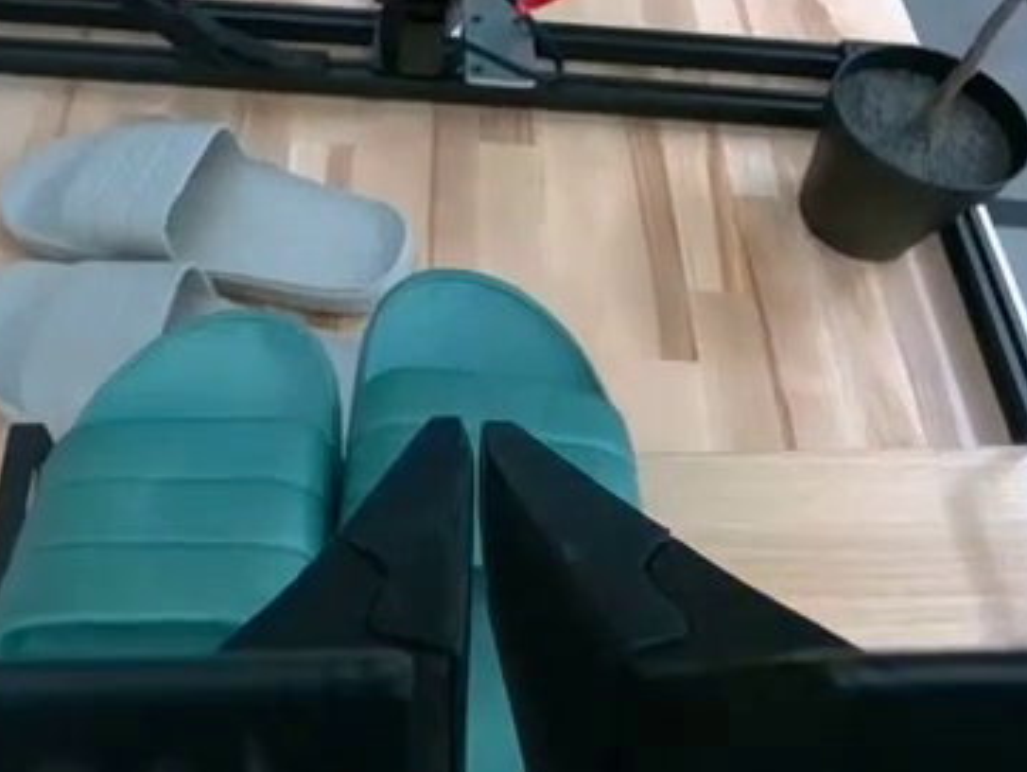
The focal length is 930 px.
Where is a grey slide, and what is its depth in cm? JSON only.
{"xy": [148, 188], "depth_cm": 53.1}
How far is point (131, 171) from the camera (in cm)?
54.0
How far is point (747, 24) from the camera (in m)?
0.740
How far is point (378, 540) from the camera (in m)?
0.073
